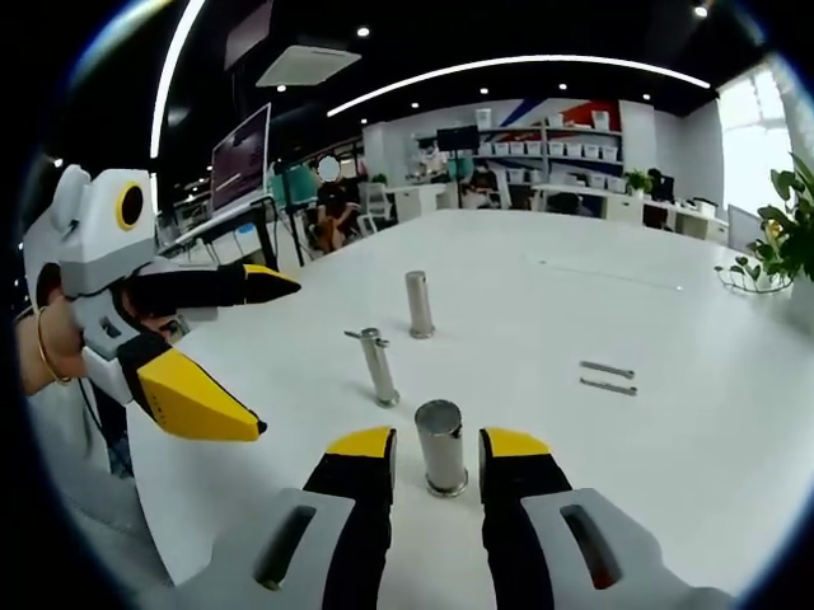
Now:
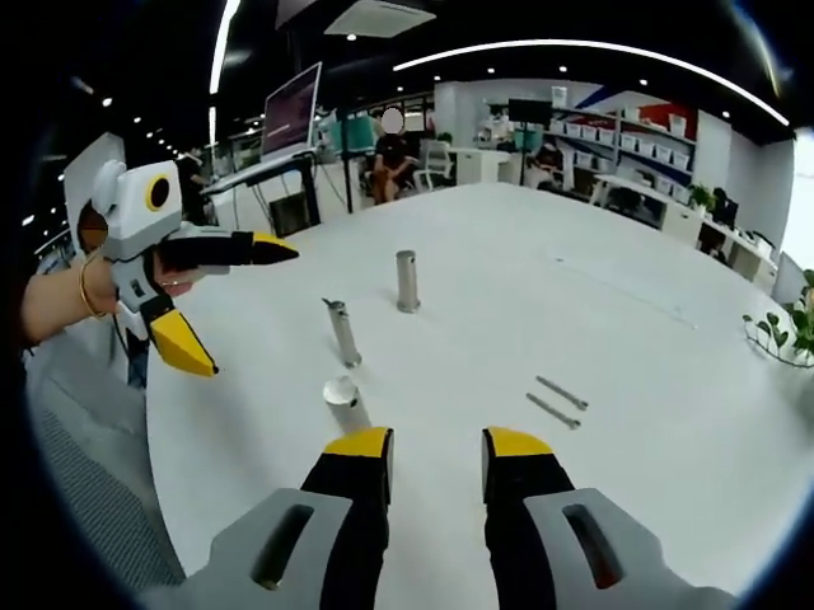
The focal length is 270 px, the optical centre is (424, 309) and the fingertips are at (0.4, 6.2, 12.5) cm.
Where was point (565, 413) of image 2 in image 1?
[619, 385]
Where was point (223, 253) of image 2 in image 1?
[208, 293]
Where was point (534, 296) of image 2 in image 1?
[538, 297]
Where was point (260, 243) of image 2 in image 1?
[254, 275]
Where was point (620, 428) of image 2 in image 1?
[667, 383]
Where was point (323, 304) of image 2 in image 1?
[348, 338]
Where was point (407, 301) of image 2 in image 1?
[422, 326]
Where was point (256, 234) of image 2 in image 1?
[247, 265]
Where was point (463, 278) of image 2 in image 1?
[463, 296]
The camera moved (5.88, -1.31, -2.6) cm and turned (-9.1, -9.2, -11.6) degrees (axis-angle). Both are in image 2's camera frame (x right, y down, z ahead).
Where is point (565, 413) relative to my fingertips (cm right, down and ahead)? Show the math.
Same point in image 1: (619, 385)
Lens distortion: too large to triangulate
Estimated depth: about 17.8 cm
Right of the camera: about 10.9 cm
Down from the camera: about 8.1 cm
Offset = (right, down, depth) - fingertips = (10.9, 8.1, 17.8) - (0.4, 6.2, 12.5) = (10.5, 1.9, 5.3) cm
Would closing now pinch that exact spot? no
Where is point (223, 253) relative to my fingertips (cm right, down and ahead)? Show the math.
Same point in image 1: (208, 293)
Lens distortion: too large to triangulate
Estimated depth: about 18.1 cm
Right of the camera: about -17.4 cm
Down from the camera: about -4.8 cm
Offset = (right, down, depth) - fingertips = (-17.4, -4.8, 18.1) - (0.4, 6.2, 12.5) = (-17.8, -11.0, 5.6) cm
Would closing now pinch that exact spot? no
